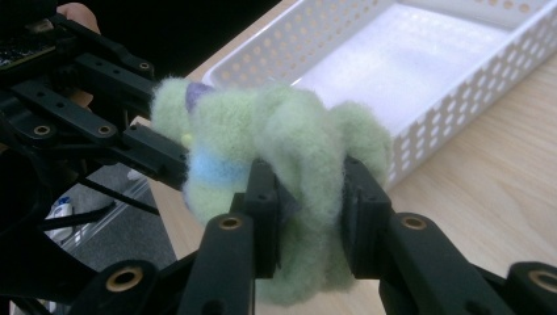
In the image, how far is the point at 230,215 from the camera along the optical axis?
69 mm

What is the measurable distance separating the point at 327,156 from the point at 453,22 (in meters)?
0.337

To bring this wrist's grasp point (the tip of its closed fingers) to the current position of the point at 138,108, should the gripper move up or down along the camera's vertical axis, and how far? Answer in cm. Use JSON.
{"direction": "up", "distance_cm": 3.5}

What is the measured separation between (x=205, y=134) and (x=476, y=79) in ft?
0.643

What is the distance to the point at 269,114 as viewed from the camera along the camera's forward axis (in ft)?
0.289

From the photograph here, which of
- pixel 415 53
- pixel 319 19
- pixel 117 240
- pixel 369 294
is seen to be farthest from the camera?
pixel 117 240

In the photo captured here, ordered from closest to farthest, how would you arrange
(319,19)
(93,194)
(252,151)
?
(252,151) → (319,19) → (93,194)

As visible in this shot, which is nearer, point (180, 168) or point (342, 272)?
point (342, 272)

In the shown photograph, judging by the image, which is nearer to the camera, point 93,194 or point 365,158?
point 365,158

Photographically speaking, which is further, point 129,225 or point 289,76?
point 129,225

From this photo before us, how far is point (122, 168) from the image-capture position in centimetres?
153.7

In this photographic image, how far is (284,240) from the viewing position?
0.279ft

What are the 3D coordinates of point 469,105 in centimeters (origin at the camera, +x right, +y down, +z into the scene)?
(14.9, -4.0, 22.0)

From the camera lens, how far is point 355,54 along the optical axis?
35.4cm

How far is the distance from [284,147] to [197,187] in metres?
0.043

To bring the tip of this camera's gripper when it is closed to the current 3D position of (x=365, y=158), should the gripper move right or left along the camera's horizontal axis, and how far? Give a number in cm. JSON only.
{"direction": "right", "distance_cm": 1.9}

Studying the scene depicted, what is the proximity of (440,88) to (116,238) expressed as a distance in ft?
4.652

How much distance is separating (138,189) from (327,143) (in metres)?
1.496

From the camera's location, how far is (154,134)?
120 mm

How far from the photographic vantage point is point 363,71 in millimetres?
334

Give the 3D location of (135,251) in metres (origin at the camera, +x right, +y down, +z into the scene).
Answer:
(-0.600, 0.398, 1.201)

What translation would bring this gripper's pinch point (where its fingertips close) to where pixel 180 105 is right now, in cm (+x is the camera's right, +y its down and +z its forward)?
(-4.9, -2.8, 0.6)

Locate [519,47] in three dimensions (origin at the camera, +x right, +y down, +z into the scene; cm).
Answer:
(17.5, -7.9, 20.5)

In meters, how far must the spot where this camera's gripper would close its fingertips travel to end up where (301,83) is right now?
0.273

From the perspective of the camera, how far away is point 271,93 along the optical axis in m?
0.090

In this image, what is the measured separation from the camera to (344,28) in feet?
1.187

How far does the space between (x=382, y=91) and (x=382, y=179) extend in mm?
240
